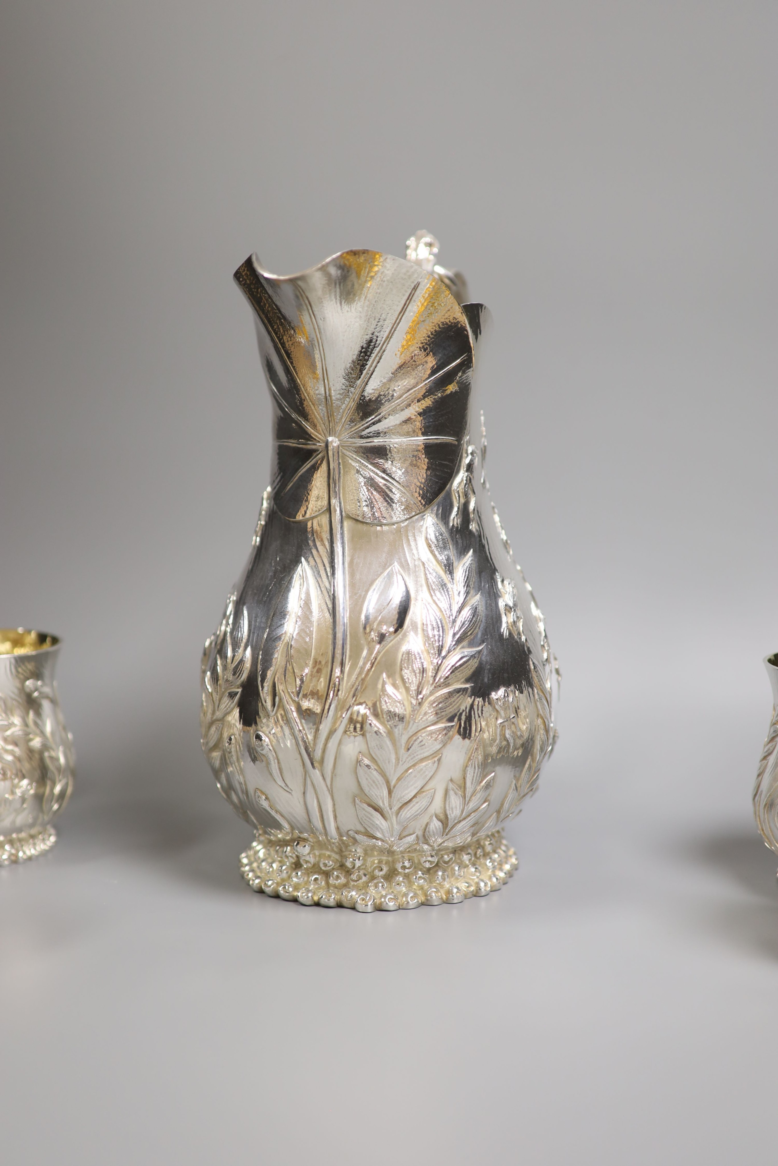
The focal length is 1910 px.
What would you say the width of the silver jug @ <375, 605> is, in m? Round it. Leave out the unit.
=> 0.10
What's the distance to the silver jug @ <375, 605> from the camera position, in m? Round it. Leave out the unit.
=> 0.64
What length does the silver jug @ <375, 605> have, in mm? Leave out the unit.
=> 223
